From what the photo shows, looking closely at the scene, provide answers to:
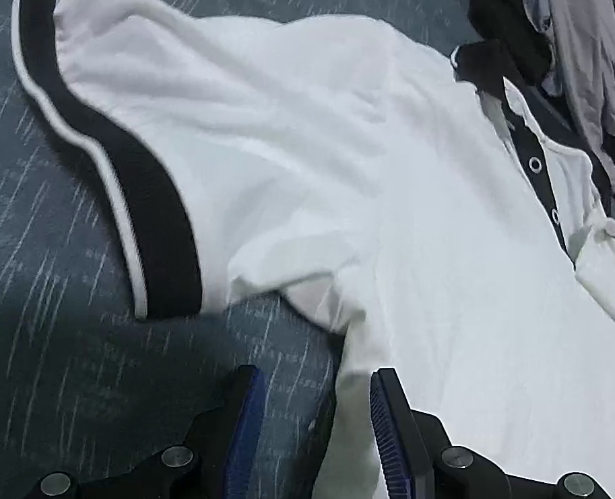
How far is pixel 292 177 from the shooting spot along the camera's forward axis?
0.455 ft

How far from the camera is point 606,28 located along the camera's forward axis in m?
0.41

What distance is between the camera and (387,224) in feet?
0.54

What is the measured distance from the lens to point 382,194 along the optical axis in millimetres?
166

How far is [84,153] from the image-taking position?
0.387 ft

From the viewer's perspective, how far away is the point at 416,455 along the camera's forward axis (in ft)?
0.26

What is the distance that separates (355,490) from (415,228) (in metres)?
0.11

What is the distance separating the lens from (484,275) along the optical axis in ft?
0.64

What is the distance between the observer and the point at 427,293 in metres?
0.17

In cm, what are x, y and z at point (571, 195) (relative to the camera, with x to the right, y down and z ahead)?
(25.2, -5.4, 33.7)

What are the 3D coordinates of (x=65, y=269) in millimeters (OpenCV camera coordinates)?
(-70, 5, 105)

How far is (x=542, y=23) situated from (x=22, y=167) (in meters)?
0.53

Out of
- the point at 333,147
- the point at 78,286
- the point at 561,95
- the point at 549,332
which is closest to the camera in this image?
the point at 78,286

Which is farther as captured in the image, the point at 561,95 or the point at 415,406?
the point at 561,95

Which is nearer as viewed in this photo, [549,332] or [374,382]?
[374,382]

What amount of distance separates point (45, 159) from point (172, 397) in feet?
0.28

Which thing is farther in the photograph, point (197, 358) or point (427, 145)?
point (427, 145)

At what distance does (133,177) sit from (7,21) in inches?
4.20

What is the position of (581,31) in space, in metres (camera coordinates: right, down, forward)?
(0.343, -0.281, 0.385)

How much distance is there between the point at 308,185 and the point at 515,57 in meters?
0.38

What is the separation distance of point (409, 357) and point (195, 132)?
11.2cm

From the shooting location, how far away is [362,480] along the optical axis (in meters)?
0.12

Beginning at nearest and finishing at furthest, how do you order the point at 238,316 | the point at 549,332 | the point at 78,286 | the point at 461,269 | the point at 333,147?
the point at 78,286, the point at 238,316, the point at 333,147, the point at 461,269, the point at 549,332
